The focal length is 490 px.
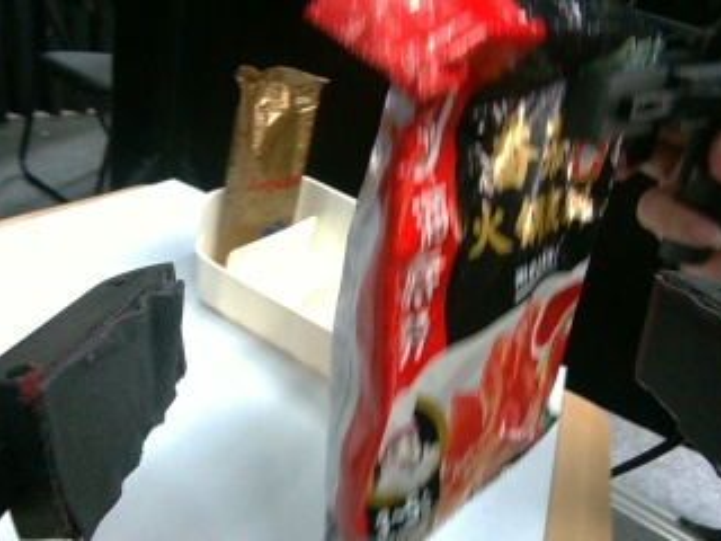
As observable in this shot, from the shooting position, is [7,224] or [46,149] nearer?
[7,224]

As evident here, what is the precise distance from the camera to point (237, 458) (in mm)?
302

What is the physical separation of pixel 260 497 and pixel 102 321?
25.0 centimetres

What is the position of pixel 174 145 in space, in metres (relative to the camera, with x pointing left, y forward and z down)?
(0.518, 1.365, -0.348)

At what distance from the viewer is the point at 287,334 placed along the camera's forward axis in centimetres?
37.5

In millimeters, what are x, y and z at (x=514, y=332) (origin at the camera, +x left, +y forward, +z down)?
(-63, 198, 25)

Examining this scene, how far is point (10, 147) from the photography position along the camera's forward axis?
1899 mm

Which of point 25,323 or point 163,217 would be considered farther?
point 163,217

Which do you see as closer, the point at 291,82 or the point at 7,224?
the point at 291,82

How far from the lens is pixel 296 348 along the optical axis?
37.8 cm

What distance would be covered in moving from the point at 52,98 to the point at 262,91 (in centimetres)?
230.0

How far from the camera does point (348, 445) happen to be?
169mm

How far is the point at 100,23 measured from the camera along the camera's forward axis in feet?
6.695

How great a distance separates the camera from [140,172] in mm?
1440

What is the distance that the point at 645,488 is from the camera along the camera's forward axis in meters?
1.242

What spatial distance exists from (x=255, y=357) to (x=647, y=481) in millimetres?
1309

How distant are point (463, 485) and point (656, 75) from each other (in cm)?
17.8
